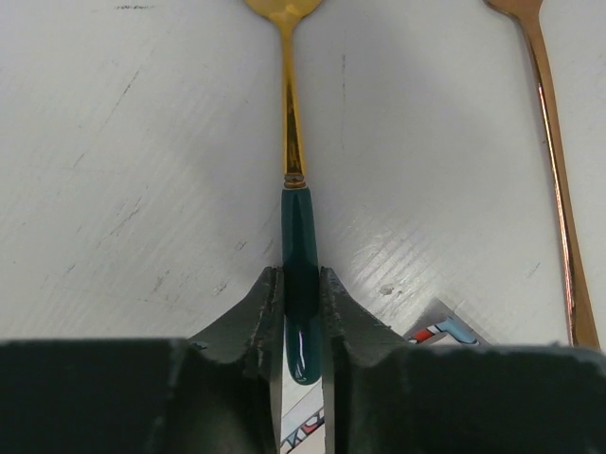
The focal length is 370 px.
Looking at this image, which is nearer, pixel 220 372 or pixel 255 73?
pixel 220 372

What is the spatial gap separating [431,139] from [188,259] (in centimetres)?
10.5

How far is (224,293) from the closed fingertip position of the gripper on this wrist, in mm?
34

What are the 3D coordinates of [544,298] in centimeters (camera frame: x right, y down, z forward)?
(10.1, 2.8, 15.4)

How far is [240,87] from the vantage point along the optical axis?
13.2 cm

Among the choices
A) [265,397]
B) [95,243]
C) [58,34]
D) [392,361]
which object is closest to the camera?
[392,361]

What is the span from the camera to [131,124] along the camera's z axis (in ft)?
0.445

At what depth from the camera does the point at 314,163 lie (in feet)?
0.456

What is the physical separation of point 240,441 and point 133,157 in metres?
0.114

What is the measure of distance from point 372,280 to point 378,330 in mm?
70

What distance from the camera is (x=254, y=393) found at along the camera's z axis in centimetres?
5.3

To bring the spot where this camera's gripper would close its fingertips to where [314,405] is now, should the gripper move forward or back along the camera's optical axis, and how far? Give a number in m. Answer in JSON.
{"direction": "forward", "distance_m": 0.021}

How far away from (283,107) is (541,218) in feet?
0.355

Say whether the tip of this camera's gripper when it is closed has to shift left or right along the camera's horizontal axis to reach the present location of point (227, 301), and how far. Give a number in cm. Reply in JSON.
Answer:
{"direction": "left", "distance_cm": 3.2}

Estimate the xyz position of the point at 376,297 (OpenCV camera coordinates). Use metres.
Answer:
(0.030, 0.028, 0.155)

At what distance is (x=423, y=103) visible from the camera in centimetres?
13.2

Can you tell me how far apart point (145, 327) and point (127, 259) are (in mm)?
32

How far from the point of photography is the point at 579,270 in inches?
5.83

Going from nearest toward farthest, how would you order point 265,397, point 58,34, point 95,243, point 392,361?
point 392,361 → point 265,397 → point 58,34 → point 95,243

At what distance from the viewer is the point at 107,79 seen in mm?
131

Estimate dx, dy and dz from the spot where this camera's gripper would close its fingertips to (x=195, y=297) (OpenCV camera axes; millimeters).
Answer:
(-45, 10, 6)

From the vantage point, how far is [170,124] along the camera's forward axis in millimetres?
135

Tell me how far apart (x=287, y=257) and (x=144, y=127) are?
0.072 m

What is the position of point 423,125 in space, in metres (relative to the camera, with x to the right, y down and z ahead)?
(0.044, -0.038, 0.135)

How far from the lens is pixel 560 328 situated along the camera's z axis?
0.158m

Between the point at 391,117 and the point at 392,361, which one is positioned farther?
the point at 391,117
